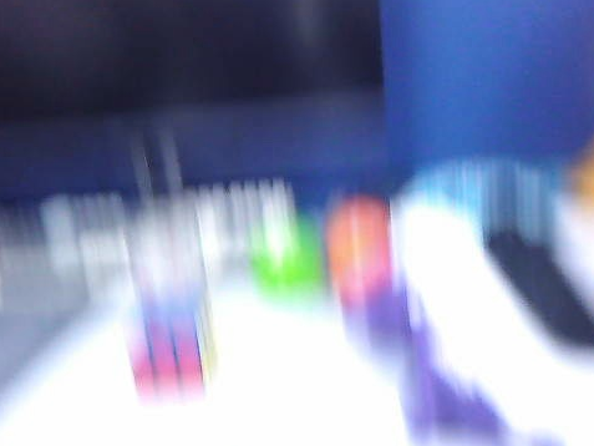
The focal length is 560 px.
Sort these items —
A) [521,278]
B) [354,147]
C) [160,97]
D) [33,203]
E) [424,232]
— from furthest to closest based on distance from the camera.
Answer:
[33,203] > [354,147] > [160,97] > [424,232] > [521,278]

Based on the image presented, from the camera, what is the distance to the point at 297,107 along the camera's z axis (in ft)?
2.016

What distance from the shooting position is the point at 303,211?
78.2 centimetres

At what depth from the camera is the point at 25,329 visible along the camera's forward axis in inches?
20.00

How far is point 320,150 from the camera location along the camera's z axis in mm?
749

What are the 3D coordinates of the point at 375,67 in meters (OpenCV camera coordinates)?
(0.080, -0.158, 0.590)

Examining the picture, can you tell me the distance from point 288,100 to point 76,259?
1.010 feet

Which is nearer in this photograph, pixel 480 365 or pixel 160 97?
pixel 480 365

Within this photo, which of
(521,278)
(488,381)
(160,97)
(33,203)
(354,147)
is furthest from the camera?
(33,203)

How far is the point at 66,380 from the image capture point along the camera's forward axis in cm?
45.7

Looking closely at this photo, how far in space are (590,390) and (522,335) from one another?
0.070 m

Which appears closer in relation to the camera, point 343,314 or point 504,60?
point 343,314

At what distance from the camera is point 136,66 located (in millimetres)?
624

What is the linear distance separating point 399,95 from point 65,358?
484mm

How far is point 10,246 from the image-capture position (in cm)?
69.9

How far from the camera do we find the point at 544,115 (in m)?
0.695

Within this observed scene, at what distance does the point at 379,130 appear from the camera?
731 mm

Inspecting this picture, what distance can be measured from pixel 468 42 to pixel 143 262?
1.476 ft

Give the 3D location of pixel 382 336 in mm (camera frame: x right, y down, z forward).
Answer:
(71, 95, 470)

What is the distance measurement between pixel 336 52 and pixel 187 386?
1.188ft

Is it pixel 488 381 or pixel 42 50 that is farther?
pixel 42 50

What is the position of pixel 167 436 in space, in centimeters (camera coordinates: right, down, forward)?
(-8.8, 14.5, 37.7)

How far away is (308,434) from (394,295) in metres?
0.125
